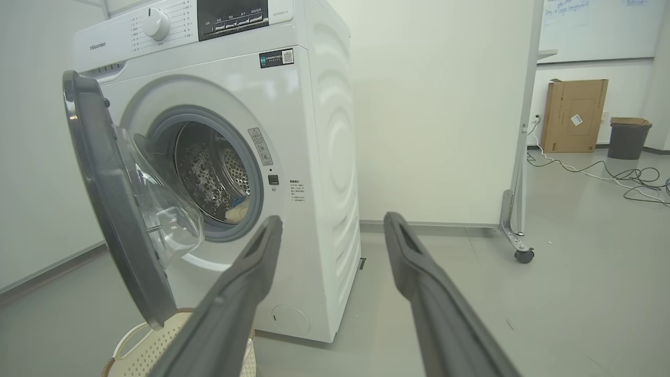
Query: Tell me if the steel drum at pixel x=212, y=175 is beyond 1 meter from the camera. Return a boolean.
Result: false
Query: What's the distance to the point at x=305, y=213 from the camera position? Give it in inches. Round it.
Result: It's about 21 inches away.
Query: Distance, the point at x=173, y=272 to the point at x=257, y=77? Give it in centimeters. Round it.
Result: About 60 centimeters apart.
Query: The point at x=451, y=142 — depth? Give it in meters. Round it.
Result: Roughly 1.06 meters from the viewpoint.
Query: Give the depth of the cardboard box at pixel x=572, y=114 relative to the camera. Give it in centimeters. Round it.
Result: 252 centimeters.
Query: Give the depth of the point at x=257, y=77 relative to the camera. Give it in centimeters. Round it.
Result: The camera is 48 centimeters from the point at x=257, y=77.
